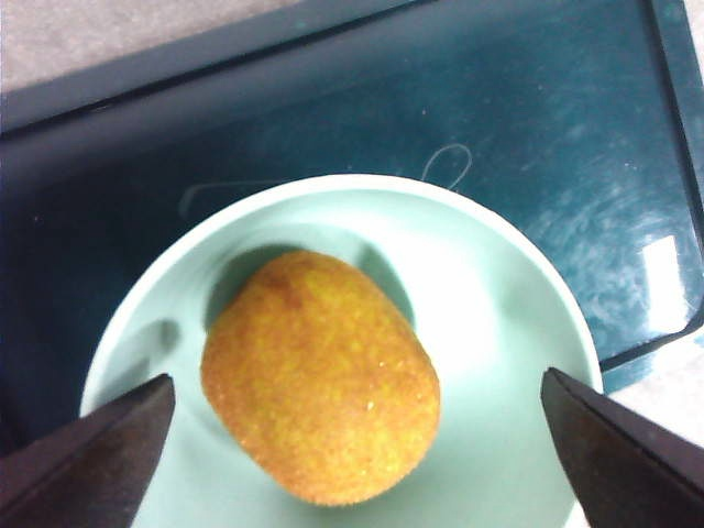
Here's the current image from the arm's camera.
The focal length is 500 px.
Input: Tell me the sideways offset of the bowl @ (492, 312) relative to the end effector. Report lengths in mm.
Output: Should be 41 mm right.
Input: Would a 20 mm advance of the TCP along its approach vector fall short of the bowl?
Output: Yes
